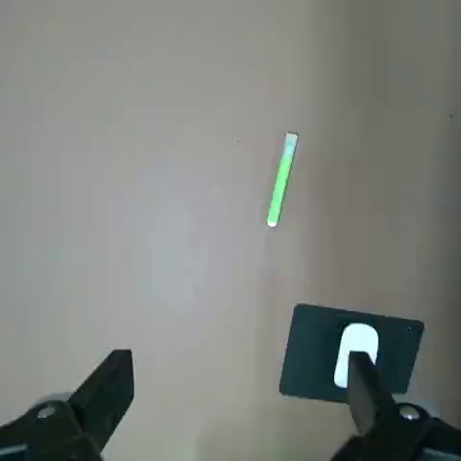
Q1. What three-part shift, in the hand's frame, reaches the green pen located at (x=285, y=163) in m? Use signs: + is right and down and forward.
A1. [+0.034, -0.104, +0.390]

